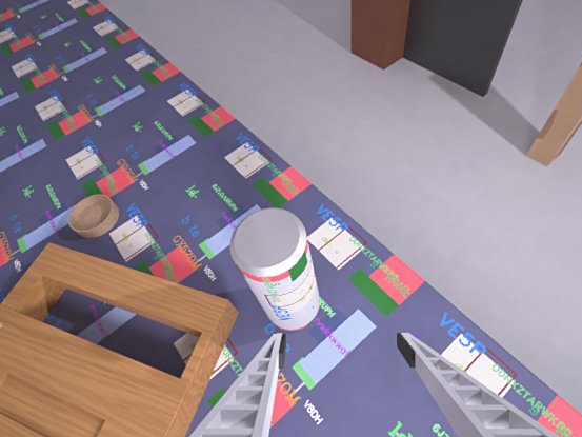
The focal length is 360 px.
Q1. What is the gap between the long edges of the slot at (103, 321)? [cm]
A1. 4 cm

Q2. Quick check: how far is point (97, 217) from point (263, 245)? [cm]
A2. 30 cm

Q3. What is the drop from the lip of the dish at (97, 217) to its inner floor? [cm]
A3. 1 cm

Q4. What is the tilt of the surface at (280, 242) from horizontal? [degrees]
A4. 0 degrees

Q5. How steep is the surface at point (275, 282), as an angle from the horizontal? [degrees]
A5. 90 degrees

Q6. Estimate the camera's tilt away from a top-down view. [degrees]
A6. 34 degrees

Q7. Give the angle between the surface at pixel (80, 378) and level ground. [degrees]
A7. 0 degrees

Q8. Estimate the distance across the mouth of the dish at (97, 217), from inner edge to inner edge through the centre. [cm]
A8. 5 cm

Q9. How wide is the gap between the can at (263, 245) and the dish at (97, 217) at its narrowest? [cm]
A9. 22 cm

